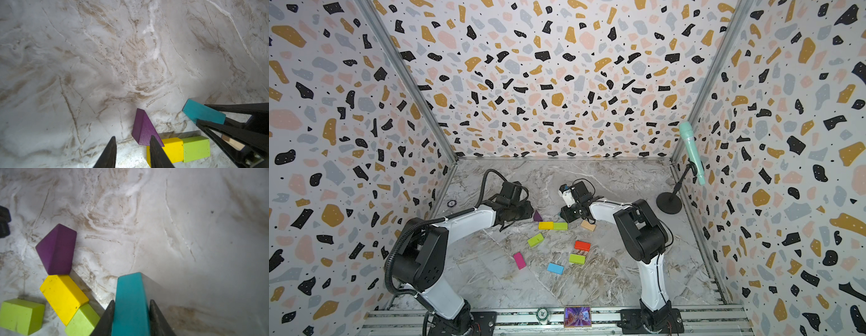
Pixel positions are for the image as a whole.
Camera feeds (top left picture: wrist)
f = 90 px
<question>is the gripper right of the purple wedge at (144, 130)
A) No
B) Yes</question>
<answer>A</answer>
<question>The purple wedge at (144, 130) is how far from the camera?
A) 2 inches
B) 5 inches
C) 1 inch
D) 10 inches</question>
<answer>B</answer>
